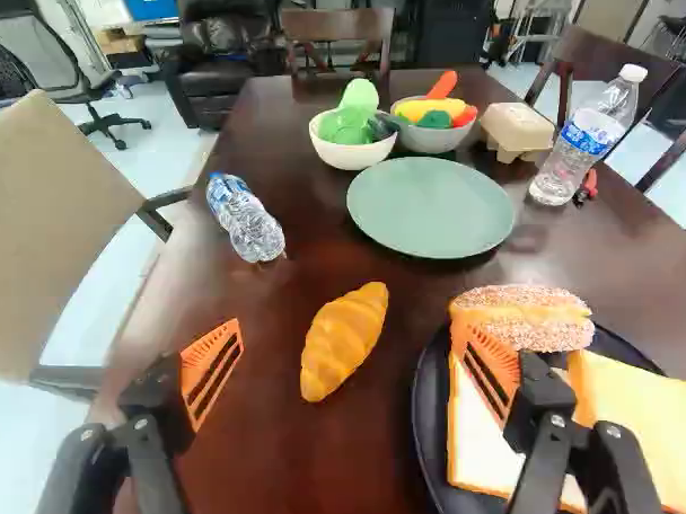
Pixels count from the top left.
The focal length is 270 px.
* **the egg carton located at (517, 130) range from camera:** 49 cm
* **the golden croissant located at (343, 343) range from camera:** 24 cm
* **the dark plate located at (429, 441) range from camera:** 21 cm
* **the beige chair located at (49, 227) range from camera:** 48 cm
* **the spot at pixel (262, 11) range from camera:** 214 cm
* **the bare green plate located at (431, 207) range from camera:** 43 cm
